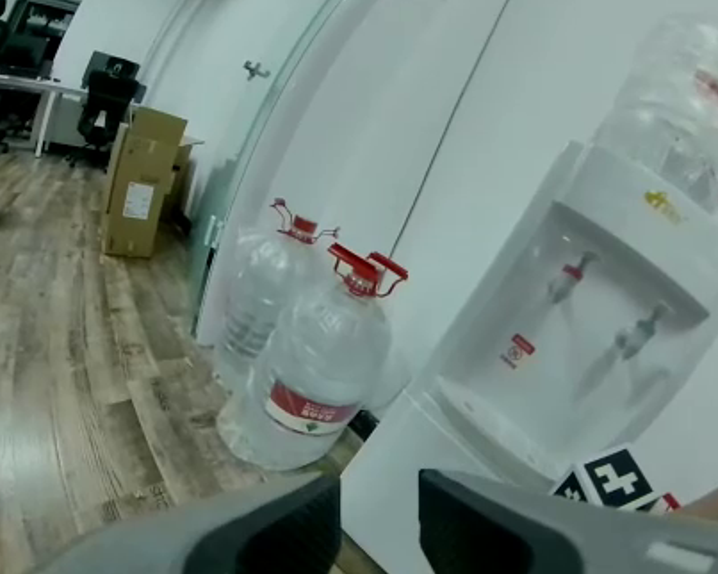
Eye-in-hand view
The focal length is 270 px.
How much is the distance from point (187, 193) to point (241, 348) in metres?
1.618 m
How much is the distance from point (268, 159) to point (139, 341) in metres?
0.666 m
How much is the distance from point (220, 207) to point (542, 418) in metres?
0.914 m
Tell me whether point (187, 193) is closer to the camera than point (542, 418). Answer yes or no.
No
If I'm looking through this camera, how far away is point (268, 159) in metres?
It's 0.717 m away.
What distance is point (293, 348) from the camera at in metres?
Estimated at 0.490 m.
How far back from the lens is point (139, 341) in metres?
0.721 m.
